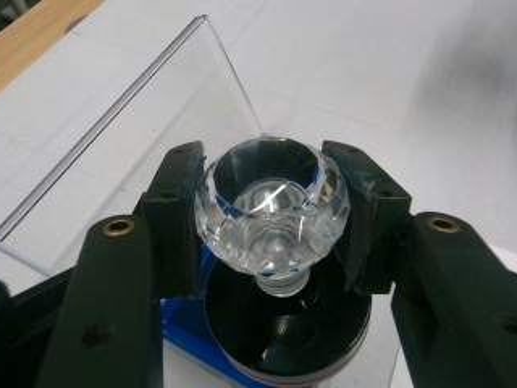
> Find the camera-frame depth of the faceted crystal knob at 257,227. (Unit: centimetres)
Approximately 8.9 cm.
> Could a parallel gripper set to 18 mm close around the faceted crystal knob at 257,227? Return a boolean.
False
